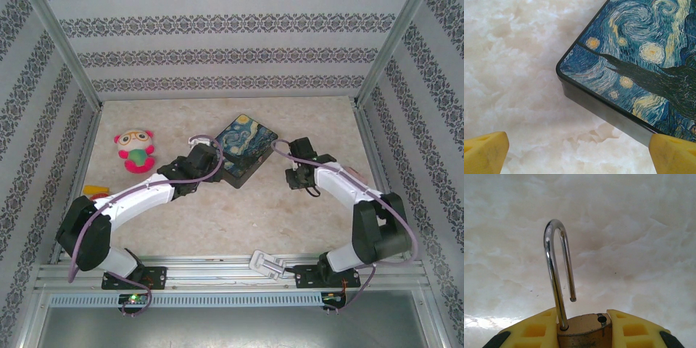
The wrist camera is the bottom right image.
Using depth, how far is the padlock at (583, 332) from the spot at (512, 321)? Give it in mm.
About 105 millimetres, straight-line.
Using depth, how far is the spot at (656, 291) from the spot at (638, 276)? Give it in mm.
About 28 millimetres, straight-line.
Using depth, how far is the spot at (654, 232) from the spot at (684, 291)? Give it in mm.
About 78 millimetres, straight-line.
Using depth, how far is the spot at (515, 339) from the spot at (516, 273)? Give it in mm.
About 93 millimetres, straight-line.
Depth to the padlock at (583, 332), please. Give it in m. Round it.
Depth: 0.08 metres.
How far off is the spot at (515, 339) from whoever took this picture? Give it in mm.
Its depth is about 61 millimetres.
